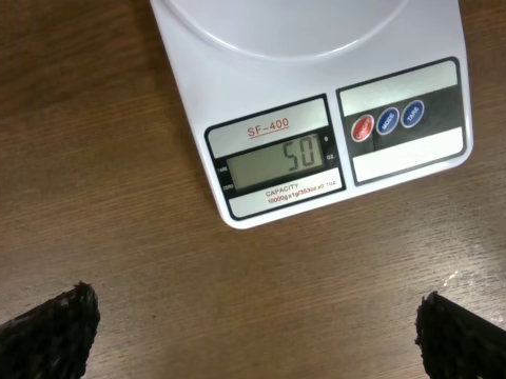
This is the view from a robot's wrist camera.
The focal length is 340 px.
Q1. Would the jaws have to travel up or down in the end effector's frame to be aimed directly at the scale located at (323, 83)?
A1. up

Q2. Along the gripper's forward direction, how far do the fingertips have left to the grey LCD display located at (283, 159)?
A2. about 10.8 cm

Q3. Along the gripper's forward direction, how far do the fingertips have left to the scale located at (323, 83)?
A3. about 11.7 cm

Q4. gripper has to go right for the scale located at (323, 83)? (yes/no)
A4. yes

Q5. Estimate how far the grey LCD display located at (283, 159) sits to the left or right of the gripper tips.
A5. 1.1 cm to the right

